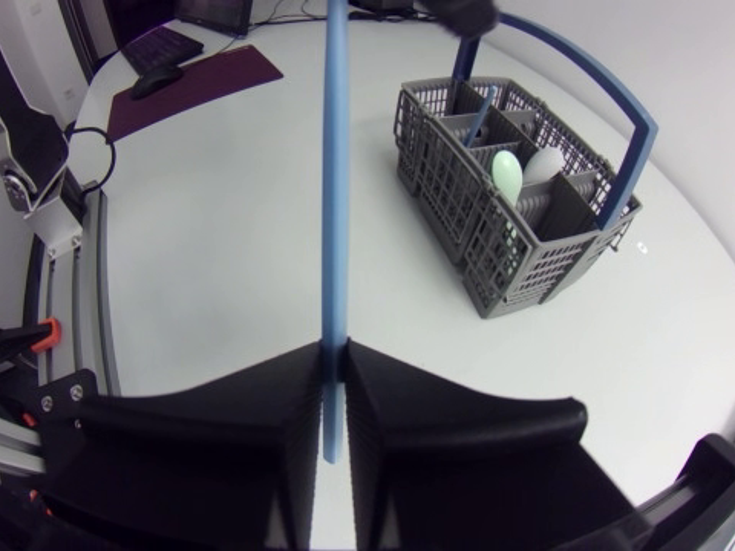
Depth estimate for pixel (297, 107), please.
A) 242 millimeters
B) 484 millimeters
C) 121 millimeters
B) 484 millimeters
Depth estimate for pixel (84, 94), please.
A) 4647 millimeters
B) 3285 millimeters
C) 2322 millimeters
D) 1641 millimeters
D) 1641 millimeters
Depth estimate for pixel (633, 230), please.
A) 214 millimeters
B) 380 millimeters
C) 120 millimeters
B) 380 millimeters
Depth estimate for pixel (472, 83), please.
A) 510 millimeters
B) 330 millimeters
B) 330 millimeters
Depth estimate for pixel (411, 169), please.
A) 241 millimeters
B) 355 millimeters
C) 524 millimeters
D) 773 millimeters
B) 355 millimeters
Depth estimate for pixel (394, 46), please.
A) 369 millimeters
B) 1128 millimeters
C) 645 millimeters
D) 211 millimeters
C) 645 millimeters
